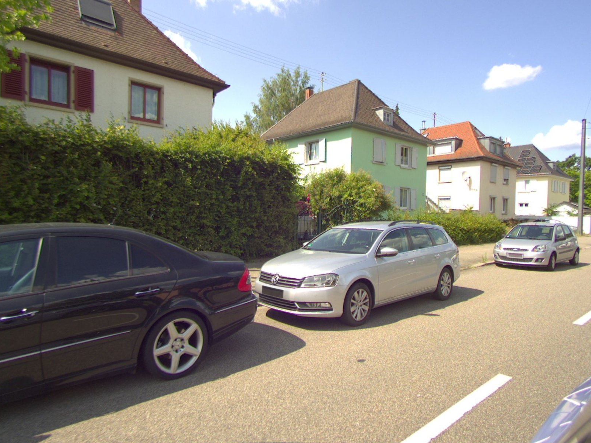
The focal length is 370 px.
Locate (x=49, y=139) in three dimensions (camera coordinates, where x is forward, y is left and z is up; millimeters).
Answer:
(7467, 5157, 1655)

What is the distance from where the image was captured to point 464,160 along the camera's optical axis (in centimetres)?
3620

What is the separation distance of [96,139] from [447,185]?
117ft

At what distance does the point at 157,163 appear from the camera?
913 centimetres

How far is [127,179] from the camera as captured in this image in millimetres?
8983

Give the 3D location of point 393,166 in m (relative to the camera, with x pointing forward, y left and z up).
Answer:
(25.67, -6.78, 3.70)

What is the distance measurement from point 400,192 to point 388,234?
2121 cm

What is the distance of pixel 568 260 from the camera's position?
14.3 metres

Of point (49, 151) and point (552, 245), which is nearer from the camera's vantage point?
point (49, 151)

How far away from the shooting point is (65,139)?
24.8 feet

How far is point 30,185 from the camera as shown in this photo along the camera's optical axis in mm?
7161

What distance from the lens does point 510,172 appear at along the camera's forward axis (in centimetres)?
3920

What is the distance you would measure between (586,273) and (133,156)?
12.9m

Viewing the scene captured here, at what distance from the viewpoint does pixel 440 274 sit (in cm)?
689

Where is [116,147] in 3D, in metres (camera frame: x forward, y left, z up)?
(8.45, 4.22, 1.68)

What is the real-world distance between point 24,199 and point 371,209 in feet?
37.1

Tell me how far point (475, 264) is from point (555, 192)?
45.3 m

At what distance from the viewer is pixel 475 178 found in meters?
35.5

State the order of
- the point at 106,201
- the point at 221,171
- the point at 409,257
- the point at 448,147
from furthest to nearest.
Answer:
the point at 448,147, the point at 221,171, the point at 106,201, the point at 409,257

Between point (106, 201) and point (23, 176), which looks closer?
point (23, 176)

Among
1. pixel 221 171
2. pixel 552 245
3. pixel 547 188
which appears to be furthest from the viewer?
pixel 547 188

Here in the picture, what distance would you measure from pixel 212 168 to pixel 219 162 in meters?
0.24

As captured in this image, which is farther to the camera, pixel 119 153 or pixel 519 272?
pixel 519 272
